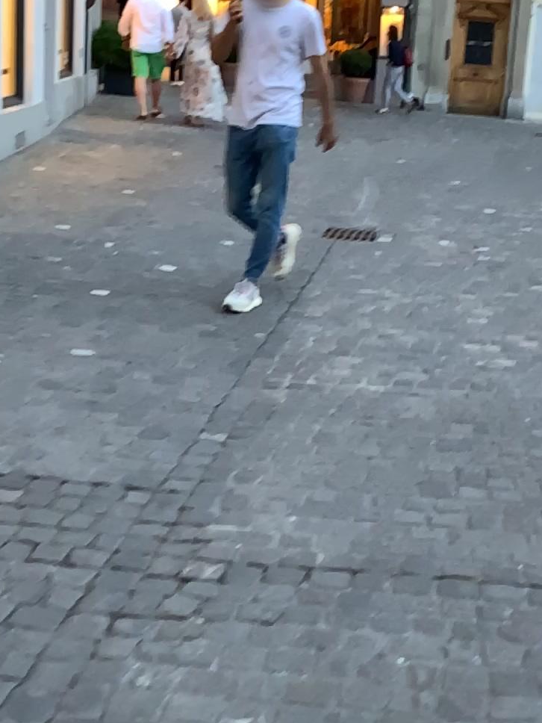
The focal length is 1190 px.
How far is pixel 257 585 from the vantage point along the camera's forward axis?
2917 millimetres

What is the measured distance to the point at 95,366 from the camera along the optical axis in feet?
15.0

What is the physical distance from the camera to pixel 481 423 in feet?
13.5

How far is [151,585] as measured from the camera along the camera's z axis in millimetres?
2910

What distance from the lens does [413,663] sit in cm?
256

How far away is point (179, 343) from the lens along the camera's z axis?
195 inches

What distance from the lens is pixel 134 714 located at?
7.79 ft

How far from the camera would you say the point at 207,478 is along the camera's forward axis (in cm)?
358

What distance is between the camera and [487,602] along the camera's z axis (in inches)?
112
